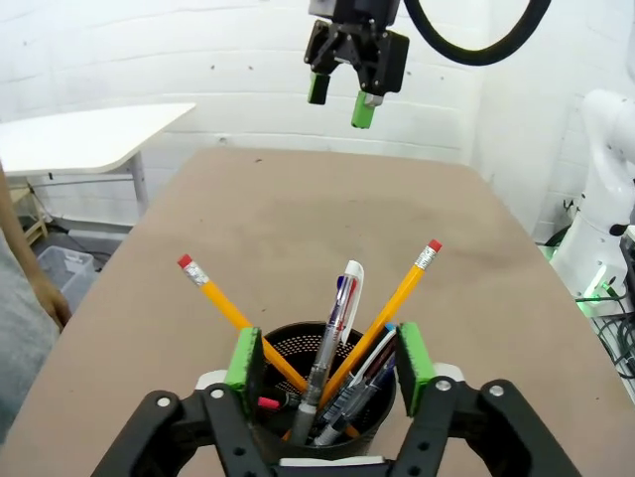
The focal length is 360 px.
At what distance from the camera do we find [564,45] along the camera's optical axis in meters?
1.249

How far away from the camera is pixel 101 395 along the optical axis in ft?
0.812

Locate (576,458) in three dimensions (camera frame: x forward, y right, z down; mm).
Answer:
(205, 220, 181)

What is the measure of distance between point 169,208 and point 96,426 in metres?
0.350

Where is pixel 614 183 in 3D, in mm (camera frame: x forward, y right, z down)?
(472, 525, -106)

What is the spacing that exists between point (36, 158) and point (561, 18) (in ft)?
6.975

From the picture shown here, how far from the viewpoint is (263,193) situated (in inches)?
21.96

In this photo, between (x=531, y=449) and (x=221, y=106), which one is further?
(x=221, y=106)

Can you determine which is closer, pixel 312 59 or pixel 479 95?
pixel 312 59

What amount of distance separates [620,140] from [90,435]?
80.5cm

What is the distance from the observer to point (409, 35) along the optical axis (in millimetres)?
1362

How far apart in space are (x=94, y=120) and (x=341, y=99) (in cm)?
105.5

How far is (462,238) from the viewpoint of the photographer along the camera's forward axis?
1.567ft

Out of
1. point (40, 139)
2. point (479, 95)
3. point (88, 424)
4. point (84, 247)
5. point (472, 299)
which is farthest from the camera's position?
point (84, 247)

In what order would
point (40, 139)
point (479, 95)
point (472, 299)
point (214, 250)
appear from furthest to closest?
point (479, 95) > point (40, 139) > point (214, 250) > point (472, 299)

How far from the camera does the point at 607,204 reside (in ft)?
1.603

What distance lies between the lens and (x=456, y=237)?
1.574ft

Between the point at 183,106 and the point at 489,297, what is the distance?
1055 millimetres

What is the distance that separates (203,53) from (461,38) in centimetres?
118.8

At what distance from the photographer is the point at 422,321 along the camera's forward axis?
0.344 metres

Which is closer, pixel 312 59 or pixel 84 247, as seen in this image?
pixel 312 59

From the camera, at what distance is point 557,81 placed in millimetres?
1353

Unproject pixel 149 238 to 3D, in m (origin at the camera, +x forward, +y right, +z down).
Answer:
(0.440, -0.221, -0.006)
